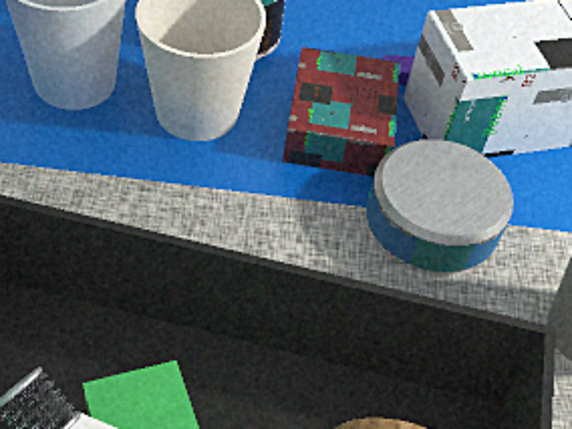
Q1. The block at x=154, y=417 — depth? Measure in cm. Round it. Return JSON.
A1. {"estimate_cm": 42}

Q2. The spot at x=164, y=291 — depth? Measure in cm. Round it. Return JSON.
A2. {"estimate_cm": 48}

Q3. The spot at x=401, y=121 — depth? Measure in cm. Round it. Return JSON.
A3. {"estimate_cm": 64}

